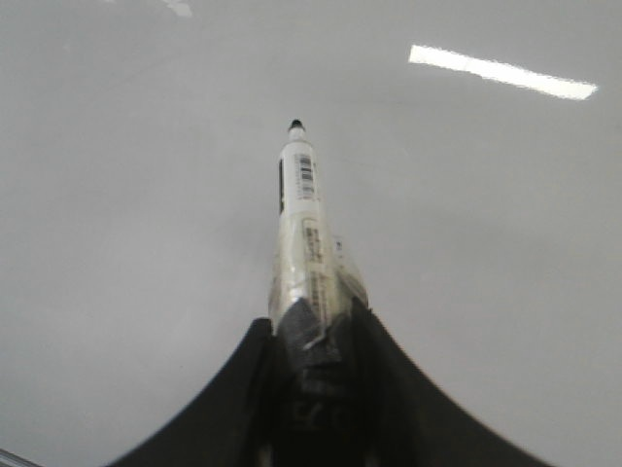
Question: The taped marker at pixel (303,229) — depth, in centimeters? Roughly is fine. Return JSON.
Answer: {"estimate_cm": 12}

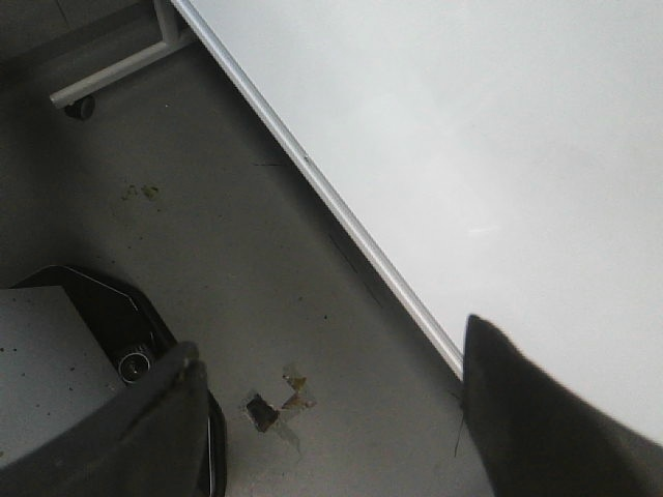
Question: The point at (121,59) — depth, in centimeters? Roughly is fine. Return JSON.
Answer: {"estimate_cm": 117}

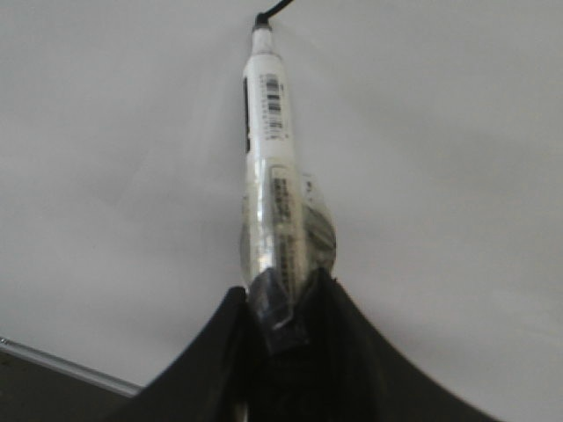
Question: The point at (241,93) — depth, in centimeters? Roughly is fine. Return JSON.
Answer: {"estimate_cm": 18}

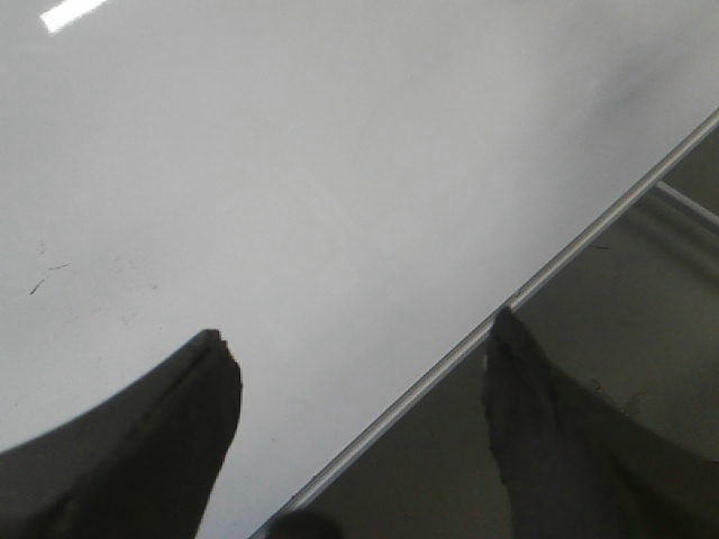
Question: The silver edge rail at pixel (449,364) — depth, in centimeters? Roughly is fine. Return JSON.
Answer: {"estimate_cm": 50}

